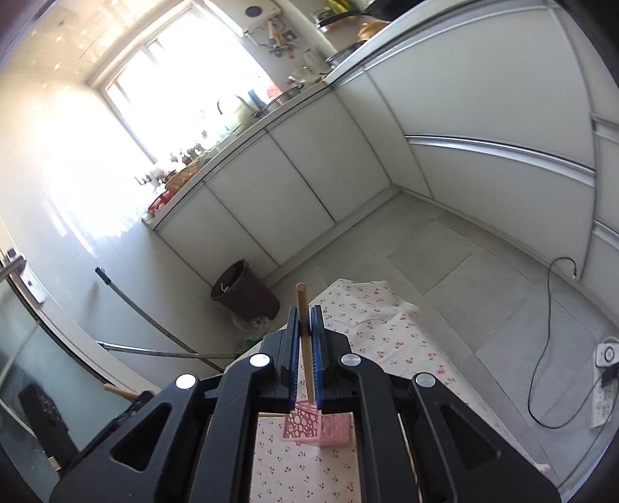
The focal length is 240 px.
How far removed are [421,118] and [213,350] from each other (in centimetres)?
125.2

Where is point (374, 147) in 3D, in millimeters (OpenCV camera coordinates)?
(367, -572, 1139)

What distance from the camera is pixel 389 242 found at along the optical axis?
1.08 meters

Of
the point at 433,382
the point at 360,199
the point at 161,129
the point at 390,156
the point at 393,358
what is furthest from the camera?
the point at 161,129

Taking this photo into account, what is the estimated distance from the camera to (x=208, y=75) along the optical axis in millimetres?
1272

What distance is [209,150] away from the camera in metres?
1.49

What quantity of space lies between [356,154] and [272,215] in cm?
55.4

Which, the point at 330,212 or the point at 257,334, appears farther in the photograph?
the point at 330,212

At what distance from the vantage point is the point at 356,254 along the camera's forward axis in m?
1.18

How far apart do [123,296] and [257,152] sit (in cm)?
87.2

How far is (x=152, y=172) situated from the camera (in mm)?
1398

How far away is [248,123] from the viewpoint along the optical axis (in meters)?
1.33

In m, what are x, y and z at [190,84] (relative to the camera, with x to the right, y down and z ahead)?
(-0.862, -1.279, 1.284)

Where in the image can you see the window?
[182,89]

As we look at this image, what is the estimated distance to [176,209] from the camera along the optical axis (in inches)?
43.83

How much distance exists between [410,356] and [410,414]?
384 mm

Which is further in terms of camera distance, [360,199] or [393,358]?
[360,199]

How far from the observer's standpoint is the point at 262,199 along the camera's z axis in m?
1.18
